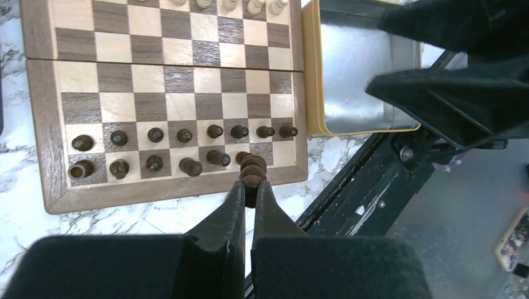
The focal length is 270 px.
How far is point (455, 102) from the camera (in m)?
0.16
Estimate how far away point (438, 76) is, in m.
0.16
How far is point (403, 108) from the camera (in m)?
0.18
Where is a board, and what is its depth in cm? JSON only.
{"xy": [127, 31], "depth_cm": 26.9}
